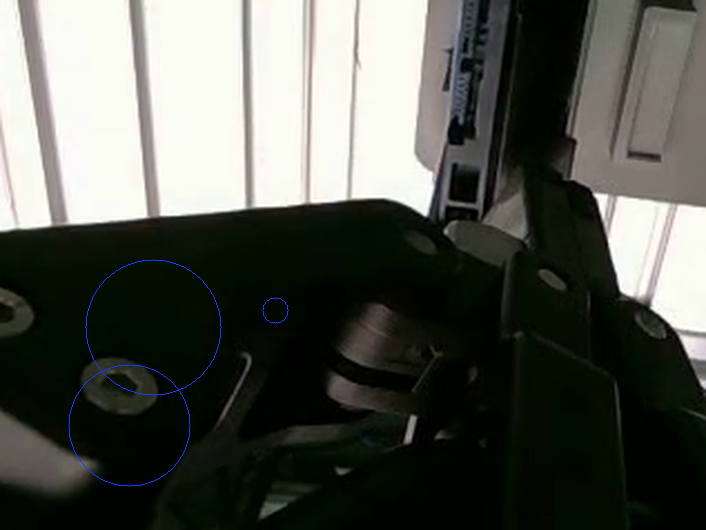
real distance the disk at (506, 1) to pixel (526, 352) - 77mm
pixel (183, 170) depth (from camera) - 356mm
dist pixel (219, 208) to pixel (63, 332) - 282mm
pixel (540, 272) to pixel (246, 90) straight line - 236mm
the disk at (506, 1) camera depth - 149mm
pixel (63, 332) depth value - 83mm
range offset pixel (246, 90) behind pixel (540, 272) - 217mm
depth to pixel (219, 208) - 363mm
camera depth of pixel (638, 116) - 297mm
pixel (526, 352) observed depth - 95mm
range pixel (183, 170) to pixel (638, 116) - 175mm
